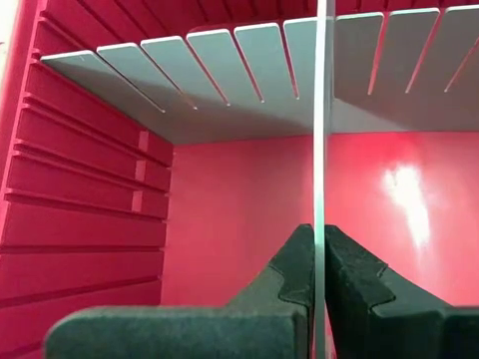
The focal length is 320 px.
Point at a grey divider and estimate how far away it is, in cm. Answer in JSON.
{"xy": [83, 68], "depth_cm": 22.1}
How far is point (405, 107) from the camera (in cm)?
27.6
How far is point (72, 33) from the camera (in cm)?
24.2
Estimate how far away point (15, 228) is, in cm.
19.6
